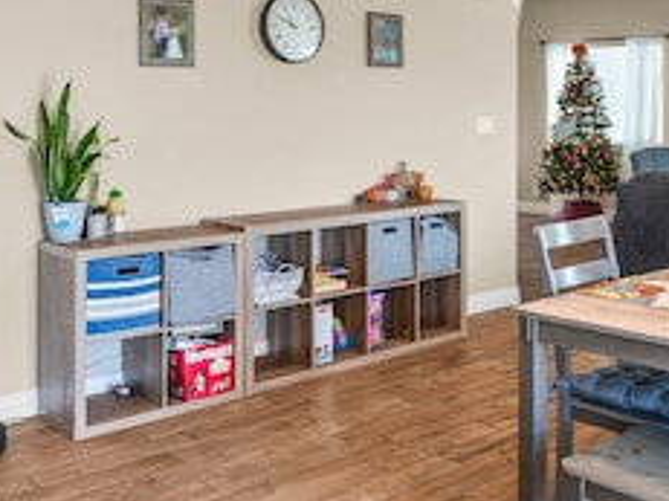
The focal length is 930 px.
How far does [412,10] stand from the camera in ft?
17.0

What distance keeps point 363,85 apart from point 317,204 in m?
0.70

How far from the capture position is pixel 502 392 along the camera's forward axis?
422 cm

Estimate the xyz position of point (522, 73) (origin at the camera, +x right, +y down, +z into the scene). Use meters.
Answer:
(2.05, -1.92, 9.87)

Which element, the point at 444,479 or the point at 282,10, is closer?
the point at 444,479

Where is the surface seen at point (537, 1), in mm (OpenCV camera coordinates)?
(2162, -2657, 9571)

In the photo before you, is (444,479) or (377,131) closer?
(444,479)

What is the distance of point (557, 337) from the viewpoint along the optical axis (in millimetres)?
2407

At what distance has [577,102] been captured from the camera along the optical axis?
8.81 metres

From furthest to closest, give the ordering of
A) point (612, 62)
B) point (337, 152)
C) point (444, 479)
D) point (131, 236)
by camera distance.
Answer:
point (612, 62)
point (337, 152)
point (131, 236)
point (444, 479)

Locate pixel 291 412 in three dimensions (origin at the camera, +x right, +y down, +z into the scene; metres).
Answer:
(-0.16, 0.66, 4.11)

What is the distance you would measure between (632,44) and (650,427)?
6.95 metres

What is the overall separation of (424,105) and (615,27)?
14.2 ft

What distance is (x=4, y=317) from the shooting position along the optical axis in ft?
13.3

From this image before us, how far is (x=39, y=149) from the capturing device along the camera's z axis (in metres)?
4.01

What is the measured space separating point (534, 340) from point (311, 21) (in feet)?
9.04

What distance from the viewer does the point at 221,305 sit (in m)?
4.21

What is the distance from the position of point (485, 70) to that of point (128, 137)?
2295 mm

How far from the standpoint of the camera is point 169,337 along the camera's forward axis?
4.17m

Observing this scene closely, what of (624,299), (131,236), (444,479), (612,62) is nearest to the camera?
(624,299)

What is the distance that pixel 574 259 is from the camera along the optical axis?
7.53 metres

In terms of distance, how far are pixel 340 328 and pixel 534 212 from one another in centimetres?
554

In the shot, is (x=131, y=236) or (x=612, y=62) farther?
(x=612, y=62)
